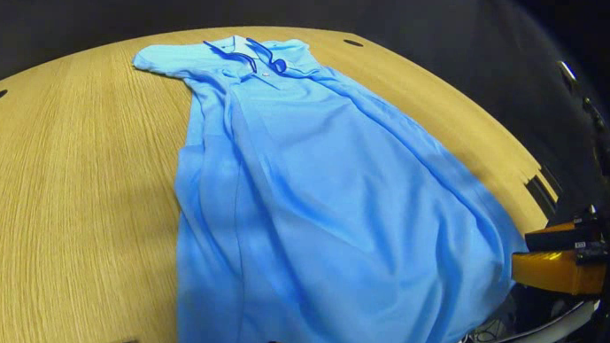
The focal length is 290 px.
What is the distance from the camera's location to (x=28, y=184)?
0.550 ft

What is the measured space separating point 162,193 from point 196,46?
34.4 cm

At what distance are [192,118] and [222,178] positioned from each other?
10.7cm

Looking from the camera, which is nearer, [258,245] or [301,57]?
[258,245]

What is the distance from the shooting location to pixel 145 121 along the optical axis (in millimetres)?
262

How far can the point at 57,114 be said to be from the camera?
0.256 m

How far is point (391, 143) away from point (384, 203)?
0.106 metres

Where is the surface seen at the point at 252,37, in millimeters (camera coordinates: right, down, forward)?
(-83, -348, 576)

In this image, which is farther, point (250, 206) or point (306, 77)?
point (306, 77)

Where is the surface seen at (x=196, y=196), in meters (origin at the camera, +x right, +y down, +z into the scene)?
(-0.079, 0.020, 0.195)

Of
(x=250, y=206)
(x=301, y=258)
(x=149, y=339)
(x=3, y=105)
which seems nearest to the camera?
(x=149, y=339)

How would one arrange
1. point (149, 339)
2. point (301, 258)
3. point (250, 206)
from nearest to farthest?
point (149, 339)
point (301, 258)
point (250, 206)

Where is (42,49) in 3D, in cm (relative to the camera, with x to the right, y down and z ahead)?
(-53.1, -38.3, 38.9)

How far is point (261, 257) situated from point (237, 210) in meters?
0.043

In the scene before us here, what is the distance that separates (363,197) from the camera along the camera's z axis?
9.11 inches

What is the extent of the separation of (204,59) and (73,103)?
0.202m

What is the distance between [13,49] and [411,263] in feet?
2.695

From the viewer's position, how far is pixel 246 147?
0.233 metres

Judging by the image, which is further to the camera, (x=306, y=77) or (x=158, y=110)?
(x=306, y=77)

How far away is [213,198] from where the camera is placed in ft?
0.638

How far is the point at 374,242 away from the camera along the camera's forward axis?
7.85 inches

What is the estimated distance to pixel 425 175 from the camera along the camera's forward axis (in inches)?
11.01

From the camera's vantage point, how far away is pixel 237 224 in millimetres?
182
